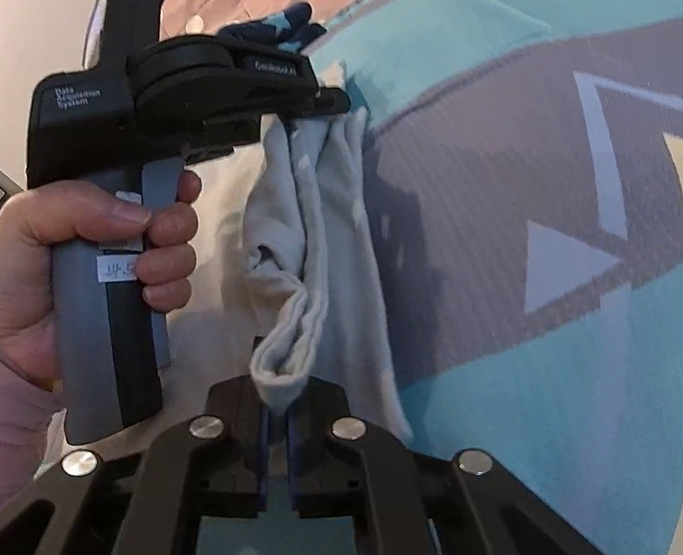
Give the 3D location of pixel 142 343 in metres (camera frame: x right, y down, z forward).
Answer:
(-0.074, 0.026, 0.140)

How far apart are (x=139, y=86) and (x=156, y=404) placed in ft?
0.387

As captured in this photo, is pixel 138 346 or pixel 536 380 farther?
pixel 138 346

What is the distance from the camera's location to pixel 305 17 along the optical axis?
52.8cm

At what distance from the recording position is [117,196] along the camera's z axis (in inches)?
5.38

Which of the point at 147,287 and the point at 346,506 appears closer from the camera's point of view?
the point at 346,506

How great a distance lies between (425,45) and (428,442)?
0.276 meters

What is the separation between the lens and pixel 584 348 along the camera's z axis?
105 mm

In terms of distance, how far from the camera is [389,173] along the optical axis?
0.685 ft

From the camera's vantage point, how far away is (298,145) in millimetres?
177

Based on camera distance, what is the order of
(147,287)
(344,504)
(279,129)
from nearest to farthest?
1. (344,504)
2. (147,287)
3. (279,129)

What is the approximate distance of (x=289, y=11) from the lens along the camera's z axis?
19.97 inches

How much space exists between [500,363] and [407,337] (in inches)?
1.48

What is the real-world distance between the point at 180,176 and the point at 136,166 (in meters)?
0.021

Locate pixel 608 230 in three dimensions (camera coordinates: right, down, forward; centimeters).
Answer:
(9.3, -1.4, 11.9)

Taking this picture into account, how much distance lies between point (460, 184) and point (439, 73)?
0.111 m

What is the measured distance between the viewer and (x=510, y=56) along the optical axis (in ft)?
0.679

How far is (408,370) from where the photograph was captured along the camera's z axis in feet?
0.454

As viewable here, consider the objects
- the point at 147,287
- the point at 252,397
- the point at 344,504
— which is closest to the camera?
the point at 344,504

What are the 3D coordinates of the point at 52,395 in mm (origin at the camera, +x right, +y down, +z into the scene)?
(-113, 51, 129)

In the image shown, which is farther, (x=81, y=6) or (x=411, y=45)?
(x=81, y=6)

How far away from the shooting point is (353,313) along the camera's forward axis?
0.465 feet

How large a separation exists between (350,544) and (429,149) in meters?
0.178
